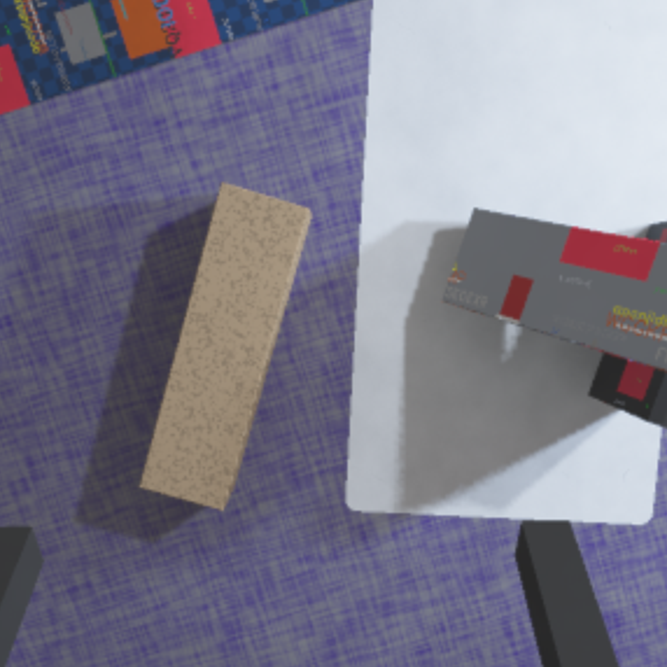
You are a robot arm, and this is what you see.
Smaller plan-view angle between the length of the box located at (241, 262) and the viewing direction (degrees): 15
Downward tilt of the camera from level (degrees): 86
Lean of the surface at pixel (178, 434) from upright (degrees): 90
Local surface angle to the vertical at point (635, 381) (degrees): 0
